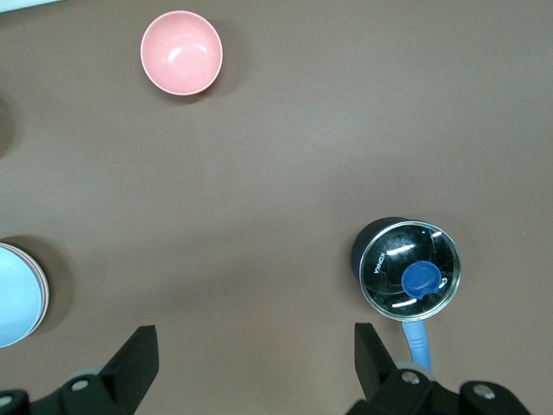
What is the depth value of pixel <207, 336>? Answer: Depth: 25.9 inches.
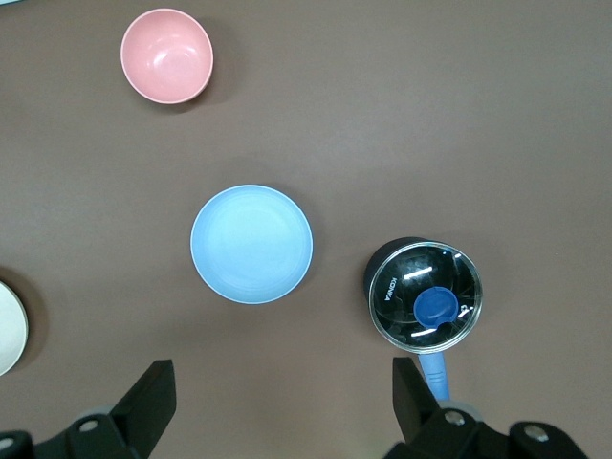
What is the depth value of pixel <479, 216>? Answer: Depth: 24.6 inches.
